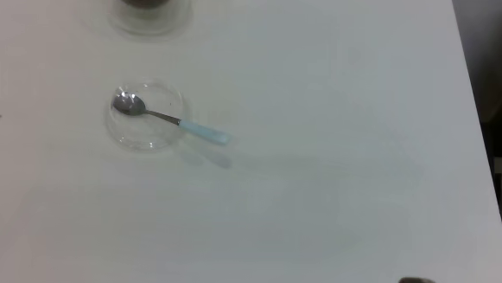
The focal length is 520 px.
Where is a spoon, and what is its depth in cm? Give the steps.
Location: (127, 103)
Opposite edges: (114, 99), (229, 137)
Size in pixels = sqrt((229 - 114)^2 + (137 - 99)^2) = 121 px
Actual size: about 12.8 cm
Depth = focal length * actual size / size in pixels = 520 * 12.8 / 121 = 55.0 cm
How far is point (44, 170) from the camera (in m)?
0.518
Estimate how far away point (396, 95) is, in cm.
59.9
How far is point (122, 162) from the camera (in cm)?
52.9
